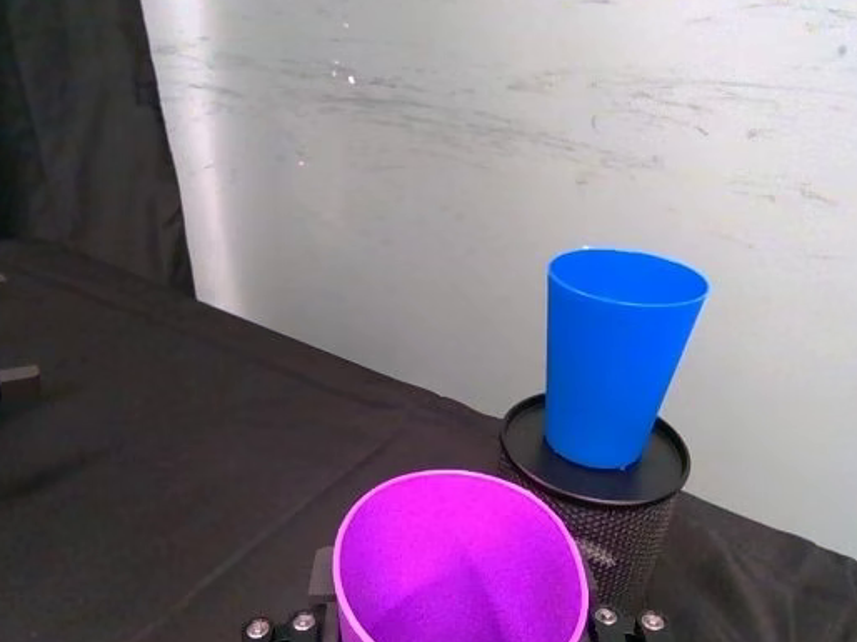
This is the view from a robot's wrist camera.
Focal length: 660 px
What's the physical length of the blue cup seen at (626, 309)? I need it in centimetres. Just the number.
9.5

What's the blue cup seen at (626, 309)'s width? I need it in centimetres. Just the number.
5.1

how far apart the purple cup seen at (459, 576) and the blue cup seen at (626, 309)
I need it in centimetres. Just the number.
12.4

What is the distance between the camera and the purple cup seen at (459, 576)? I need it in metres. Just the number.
0.163

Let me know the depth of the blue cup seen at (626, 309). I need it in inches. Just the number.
9.4

